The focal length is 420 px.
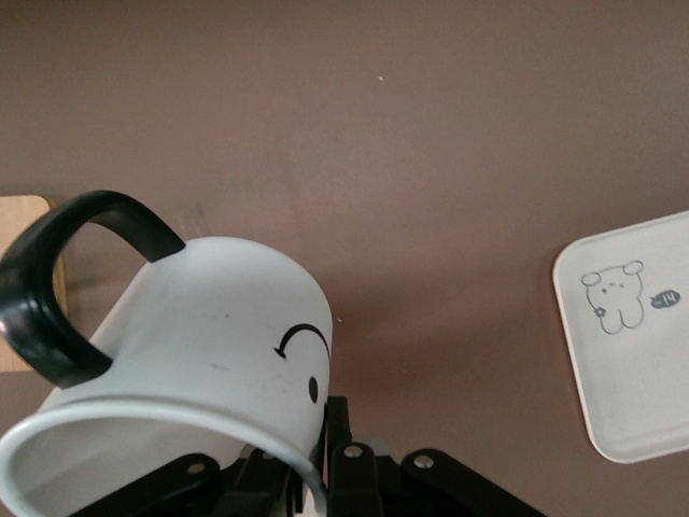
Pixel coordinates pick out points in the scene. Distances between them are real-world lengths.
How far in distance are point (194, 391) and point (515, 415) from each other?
374mm

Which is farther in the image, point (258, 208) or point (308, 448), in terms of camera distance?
point (258, 208)

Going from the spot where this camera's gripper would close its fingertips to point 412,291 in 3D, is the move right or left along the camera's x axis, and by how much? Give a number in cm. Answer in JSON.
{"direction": "right", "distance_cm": 7.1}

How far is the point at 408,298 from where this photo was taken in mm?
391

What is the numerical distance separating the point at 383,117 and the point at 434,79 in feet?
0.189

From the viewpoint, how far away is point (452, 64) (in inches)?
14.81

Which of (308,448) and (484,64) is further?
(484,64)

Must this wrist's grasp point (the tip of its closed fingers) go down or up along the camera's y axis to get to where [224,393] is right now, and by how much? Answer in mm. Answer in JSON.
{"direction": "up", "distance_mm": 29}

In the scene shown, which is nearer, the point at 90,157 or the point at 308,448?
the point at 308,448

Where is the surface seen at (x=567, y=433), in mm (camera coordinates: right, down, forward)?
(213, 165, 400)

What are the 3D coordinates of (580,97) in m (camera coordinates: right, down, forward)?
(0.213, -0.152, 0.379)

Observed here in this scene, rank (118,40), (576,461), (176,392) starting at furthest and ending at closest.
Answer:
(576,461)
(118,40)
(176,392)

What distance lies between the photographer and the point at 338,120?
0.379m

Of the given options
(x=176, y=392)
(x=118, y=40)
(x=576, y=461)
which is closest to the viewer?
(x=176, y=392)

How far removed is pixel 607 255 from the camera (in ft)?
1.265

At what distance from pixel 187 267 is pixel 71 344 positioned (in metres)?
0.044

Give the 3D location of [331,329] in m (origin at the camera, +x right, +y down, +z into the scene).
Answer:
(-0.007, 0.027, 0.173)

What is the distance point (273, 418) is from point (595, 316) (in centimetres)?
37.6

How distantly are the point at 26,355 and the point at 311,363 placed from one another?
7.8 centimetres

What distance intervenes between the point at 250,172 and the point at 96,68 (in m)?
0.168

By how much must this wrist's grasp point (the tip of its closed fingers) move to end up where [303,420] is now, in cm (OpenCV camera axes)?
(-0.3, -1.6, -4.2)

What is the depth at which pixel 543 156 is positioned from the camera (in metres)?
0.382

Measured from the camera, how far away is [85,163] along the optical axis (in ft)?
1.249

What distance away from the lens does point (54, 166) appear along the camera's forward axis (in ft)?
1.249

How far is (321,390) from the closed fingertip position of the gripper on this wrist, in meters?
0.031

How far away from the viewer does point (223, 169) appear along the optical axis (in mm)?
382

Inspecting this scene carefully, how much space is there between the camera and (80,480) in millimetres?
139
